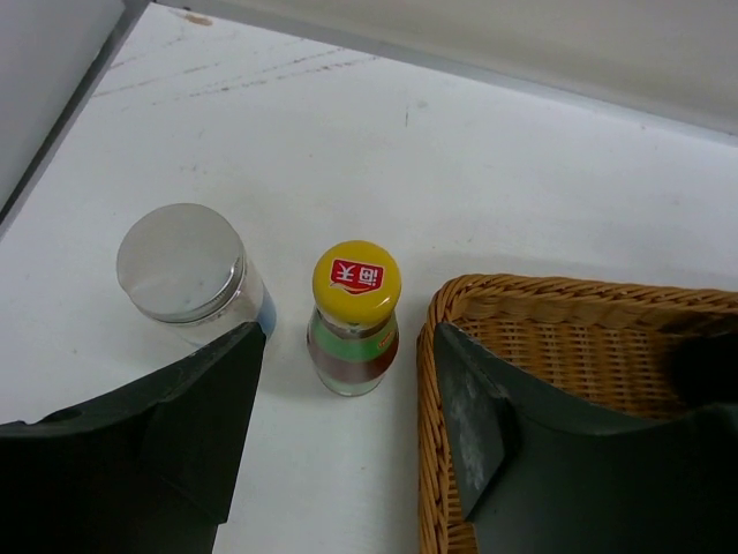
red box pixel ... Not in view.
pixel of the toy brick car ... Not in the image.
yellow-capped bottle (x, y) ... (355, 302)
